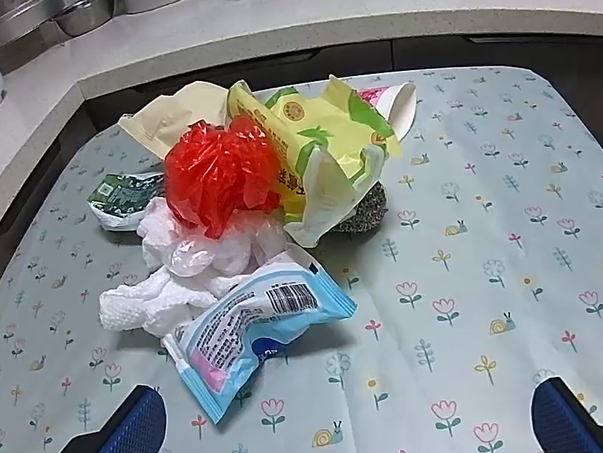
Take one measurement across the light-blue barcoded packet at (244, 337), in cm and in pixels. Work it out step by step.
True span ≈ 12.0 cm
Edges: (186, 385), (326, 272)
Span in pixels = √((326 - 186)² + (385 - 272)²) = 180 px
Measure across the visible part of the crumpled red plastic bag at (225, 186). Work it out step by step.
True span ≈ 7.8 cm
Edges: (208, 124), (237, 230)
Span in pixels = √((237 - 208)² + (230 - 124)²) = 110 px
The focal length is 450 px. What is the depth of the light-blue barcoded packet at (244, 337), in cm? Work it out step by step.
Distance from the camera = focal length × true span / span in pixels = 450 × 12.0 / 180 = 30.0 cm
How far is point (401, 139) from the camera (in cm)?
45.5
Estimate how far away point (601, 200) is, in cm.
35.9
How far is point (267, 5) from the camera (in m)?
0.67
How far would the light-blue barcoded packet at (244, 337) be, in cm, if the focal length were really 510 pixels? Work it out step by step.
Distance from the camera = focal length × true span / span in pixels = 510 × 12.0 / 180 = 34.0 cm
